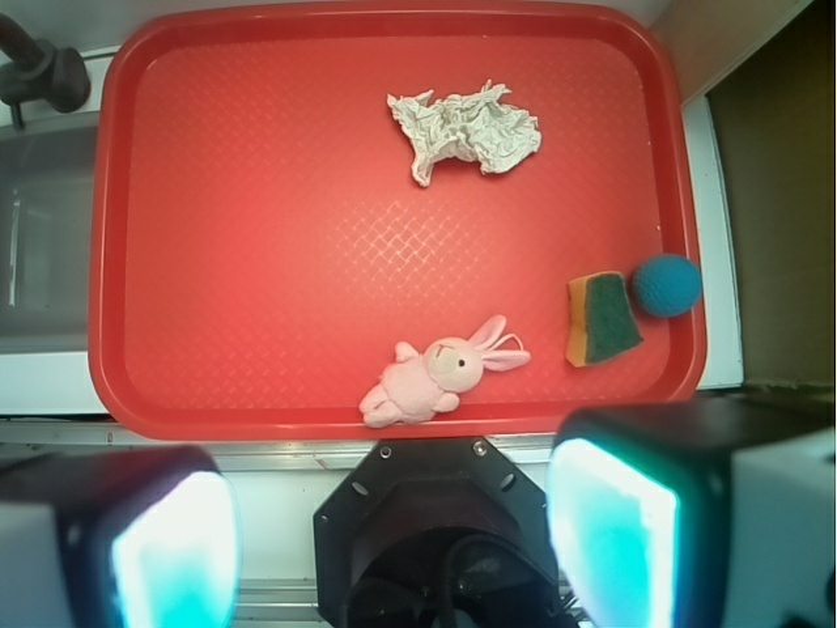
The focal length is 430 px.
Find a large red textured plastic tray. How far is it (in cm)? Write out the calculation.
Pixel: (234, 195)
Endpoints: (93, 228), (691, 209)
Span in the image = sqrt((691 - 93)^2 + (228 - 209)^2) = 598 px
Real span ≈ 40.4 cm
Depth = focal length * real span / span in the image = 430 * 40.4 / 598 = 29.1 cm
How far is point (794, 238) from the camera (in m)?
0.250
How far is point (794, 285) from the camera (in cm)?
25.2
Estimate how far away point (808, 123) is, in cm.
23.0
